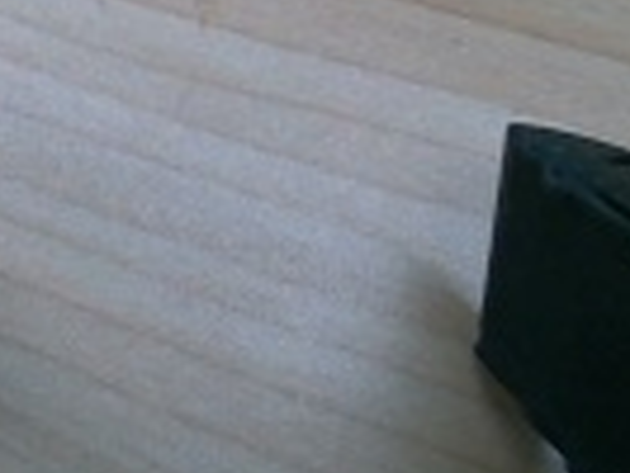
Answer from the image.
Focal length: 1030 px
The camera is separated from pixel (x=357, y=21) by 0.128 m.
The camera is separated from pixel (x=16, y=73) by 0.115 m.
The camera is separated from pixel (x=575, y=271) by 0.085 m.
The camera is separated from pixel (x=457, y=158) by 0.122 m.
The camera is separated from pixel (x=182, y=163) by 0.115 m.
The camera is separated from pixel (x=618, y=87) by 0.131 m.
